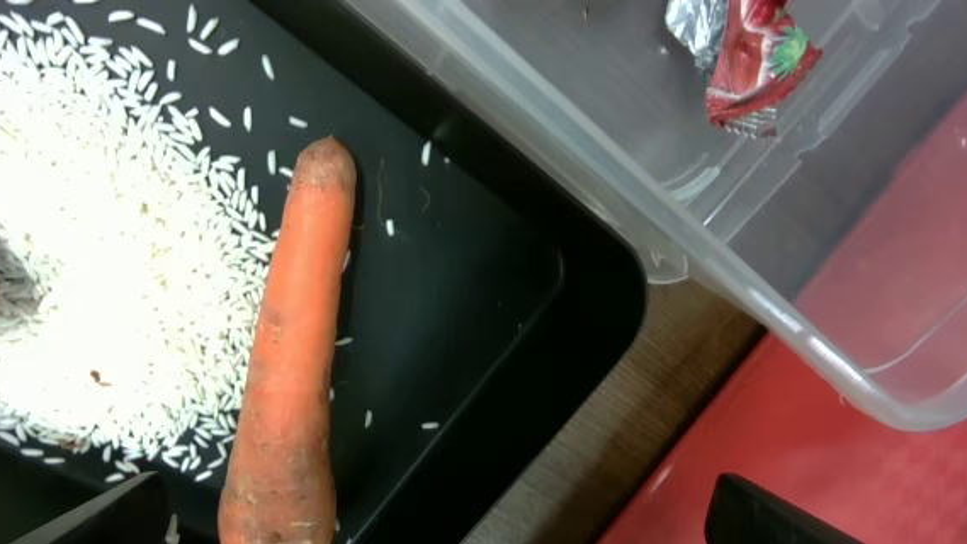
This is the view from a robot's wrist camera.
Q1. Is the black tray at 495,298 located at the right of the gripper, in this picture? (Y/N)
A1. Y

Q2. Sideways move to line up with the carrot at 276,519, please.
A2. left by 52 millimeters

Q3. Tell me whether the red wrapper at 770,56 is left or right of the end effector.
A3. right

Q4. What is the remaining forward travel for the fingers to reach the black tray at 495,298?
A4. 108 millimeters

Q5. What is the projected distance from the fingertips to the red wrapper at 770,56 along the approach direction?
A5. 102 millimeters

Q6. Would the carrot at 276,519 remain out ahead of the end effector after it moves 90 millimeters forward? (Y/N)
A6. N

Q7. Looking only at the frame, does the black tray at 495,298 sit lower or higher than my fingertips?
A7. higher

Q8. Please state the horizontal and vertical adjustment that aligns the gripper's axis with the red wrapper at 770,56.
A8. right by 94 millimeters; up by 68 millimeters

